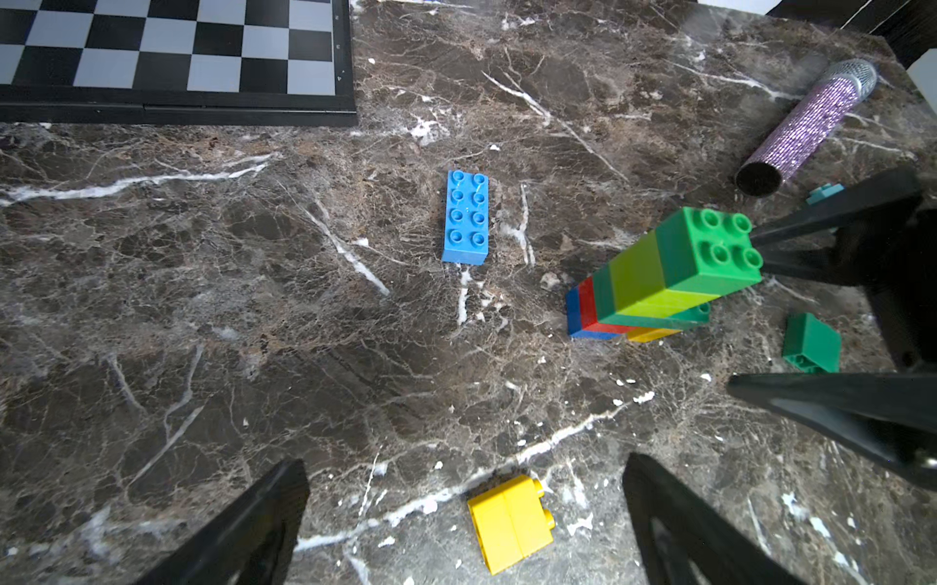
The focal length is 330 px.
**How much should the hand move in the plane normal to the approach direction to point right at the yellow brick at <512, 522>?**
0.029 meters right and 0.105 meters down

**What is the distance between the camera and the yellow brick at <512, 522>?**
0.182 meters

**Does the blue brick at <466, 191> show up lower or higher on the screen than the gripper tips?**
higher

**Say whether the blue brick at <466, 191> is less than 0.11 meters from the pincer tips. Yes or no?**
no

